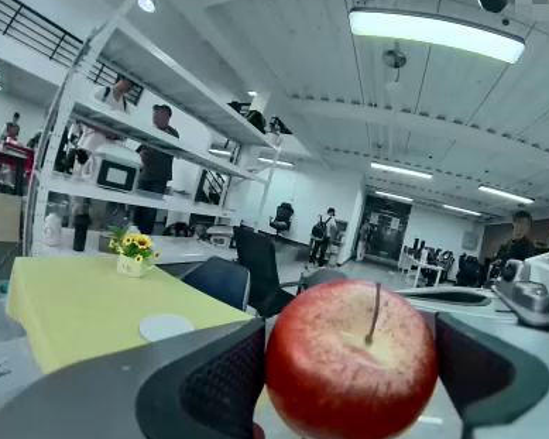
the apple near (350, 363)/the spot at pixel (201, 270) closer to camera ... the apple near (350, 363)
the spot at pixel (281, 105) camera range ... 3.01 meters
the spot at pixel (393, 85) camera distance ... 1.55 meters
the spot at pixel (210, 244)/the spot at pixel (466, 209) farther from lens ... the spot at pixel (466, 209)
lens-to-spot at pixel (346, 195) distance ... 5.07 meters
the apple near (350, 363) → the spot at pixel (201, 270) length ... 1.32 meters
the spot at pixel (445, 196) distance from viewpoint ... 4.21 meters
